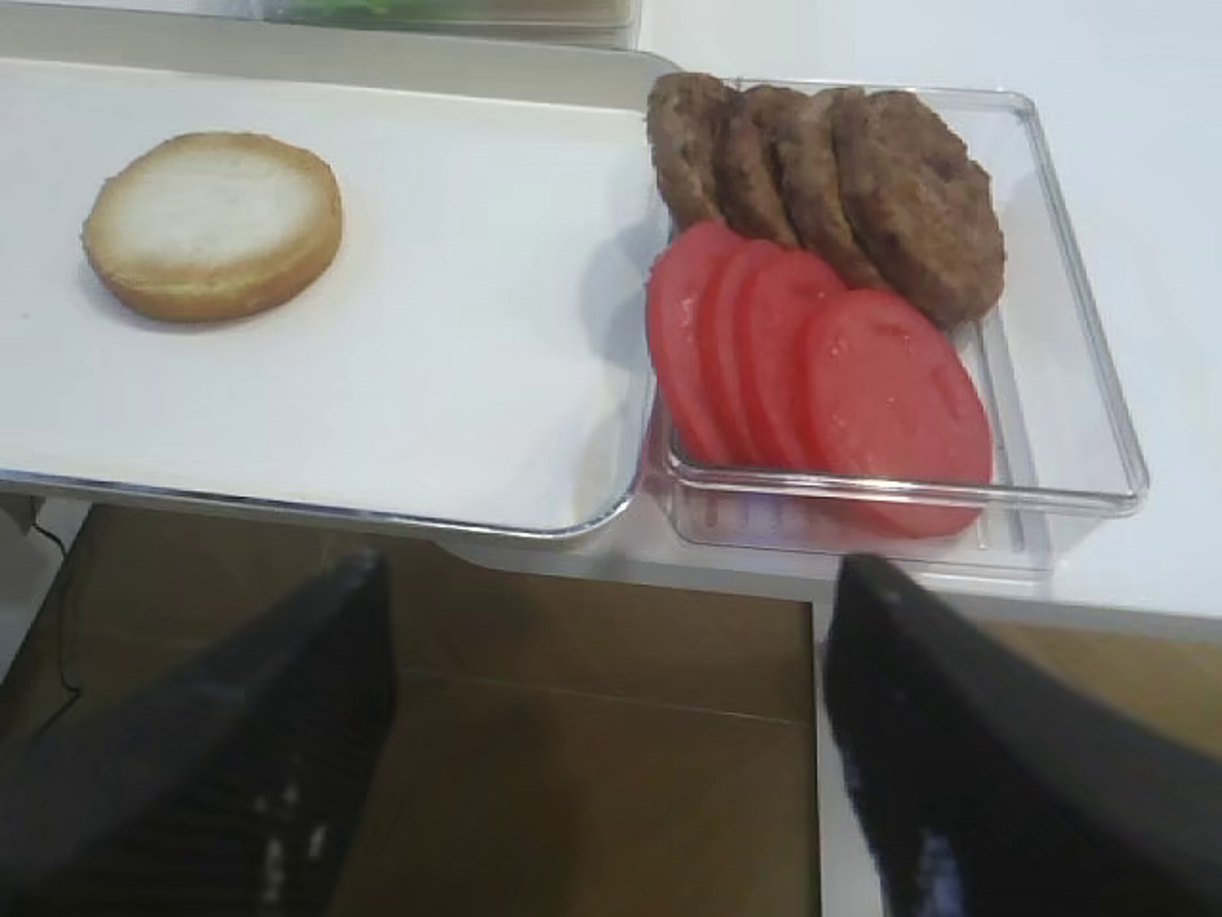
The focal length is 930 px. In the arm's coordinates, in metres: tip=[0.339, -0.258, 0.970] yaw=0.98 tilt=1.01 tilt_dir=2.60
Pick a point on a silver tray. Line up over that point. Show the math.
Silver tray: at (442, 365)
Where the gripper would land: (652, 864)
Gap right in the image ≈ -0.073 m
Gap up in the image ≈ 0.169 m
Image right, in the arm's axes = (cos(yaw), sin(yaw)) = (cos(0.98), sin(0.98)) = (0.557, 0.830)
Image up, in the arm's axes = (-sin(yaw), cos(yaw)) = (-0.830, 0.557)
Move = gap right × image right + gap up × image up = -0.073 × (0.557, 0.830) + 0.169 × (-0.830, 0.557) = (-0.181, 0.034) m
New position = tip + move = (0.339, -0.258) + (-0.181, 0.034) = (0.158, -0.224) m
Length of the move = √((-0.181)² + 0.034²) = 0.184 m
Lined up before moving (within 0.02 m)? 0.184 ≥ 0.02, so no
